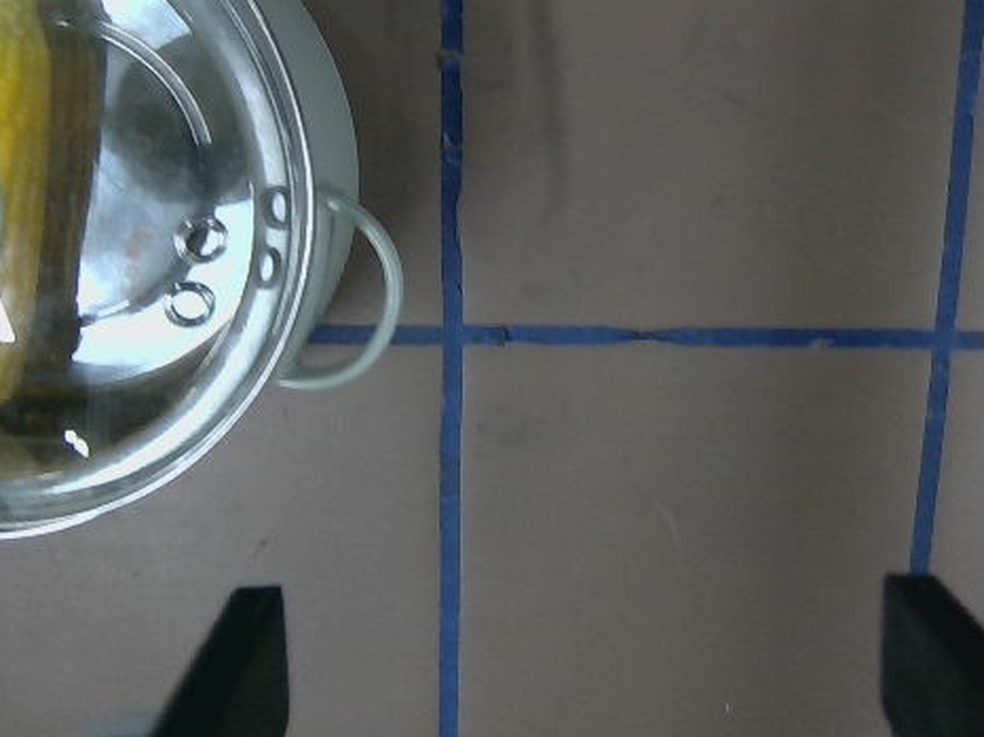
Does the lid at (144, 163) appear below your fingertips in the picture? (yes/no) No
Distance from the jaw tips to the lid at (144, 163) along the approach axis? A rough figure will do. 9 in
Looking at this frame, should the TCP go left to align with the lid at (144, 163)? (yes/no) Yes
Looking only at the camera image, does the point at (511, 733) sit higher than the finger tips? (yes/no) No
